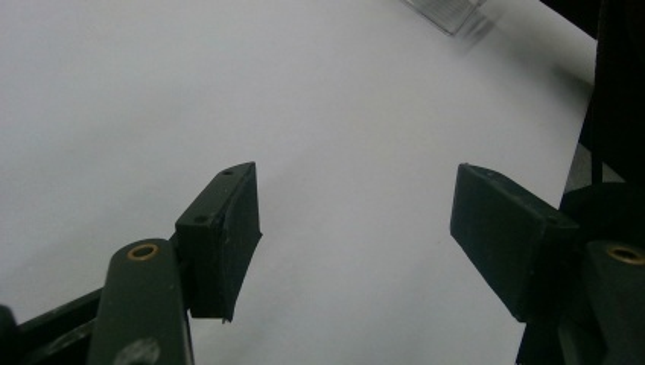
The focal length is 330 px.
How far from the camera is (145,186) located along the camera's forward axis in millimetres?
167

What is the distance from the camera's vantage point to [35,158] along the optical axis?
158 mm

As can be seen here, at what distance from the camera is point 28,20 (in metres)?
0.194

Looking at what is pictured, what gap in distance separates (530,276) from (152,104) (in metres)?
0.200

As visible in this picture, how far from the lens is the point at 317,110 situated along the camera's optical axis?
0.230m

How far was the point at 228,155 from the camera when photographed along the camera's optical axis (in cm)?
19.1

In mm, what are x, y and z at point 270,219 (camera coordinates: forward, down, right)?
(179, 20, -28)

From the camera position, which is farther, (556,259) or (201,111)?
(201,111)

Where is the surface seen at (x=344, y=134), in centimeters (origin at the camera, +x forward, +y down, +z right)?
(22.6, -3.3, 1.5)

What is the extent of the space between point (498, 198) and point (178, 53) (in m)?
0.212

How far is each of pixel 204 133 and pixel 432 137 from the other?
165 mm

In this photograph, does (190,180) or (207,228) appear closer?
(207,228)

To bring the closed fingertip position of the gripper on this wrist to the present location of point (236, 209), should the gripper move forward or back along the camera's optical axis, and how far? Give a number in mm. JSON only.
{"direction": "back", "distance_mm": 28}

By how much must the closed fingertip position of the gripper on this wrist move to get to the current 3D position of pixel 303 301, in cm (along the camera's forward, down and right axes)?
(5.1, 5.7, -1.9)

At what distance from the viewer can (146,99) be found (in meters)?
0.193

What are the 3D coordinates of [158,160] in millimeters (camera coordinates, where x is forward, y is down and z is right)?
(177, -12, -88)

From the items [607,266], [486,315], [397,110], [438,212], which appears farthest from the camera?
[397,110]

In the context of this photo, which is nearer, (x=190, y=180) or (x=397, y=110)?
(x=190, y=180)

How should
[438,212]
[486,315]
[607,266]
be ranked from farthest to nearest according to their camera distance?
1. [438,212]
2. [486,315]
3. [607,266]

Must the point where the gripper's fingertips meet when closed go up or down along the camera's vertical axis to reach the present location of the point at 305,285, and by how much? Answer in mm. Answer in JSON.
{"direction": "down", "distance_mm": 50}

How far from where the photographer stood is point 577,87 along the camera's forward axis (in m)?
0.369

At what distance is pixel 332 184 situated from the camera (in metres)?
0.203

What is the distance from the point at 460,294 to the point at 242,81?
0.192m

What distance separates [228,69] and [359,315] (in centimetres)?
17.6

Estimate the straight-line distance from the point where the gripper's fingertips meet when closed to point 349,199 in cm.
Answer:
9.0

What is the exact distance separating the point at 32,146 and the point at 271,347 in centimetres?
15.1

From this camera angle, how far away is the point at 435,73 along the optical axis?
11.65 inches
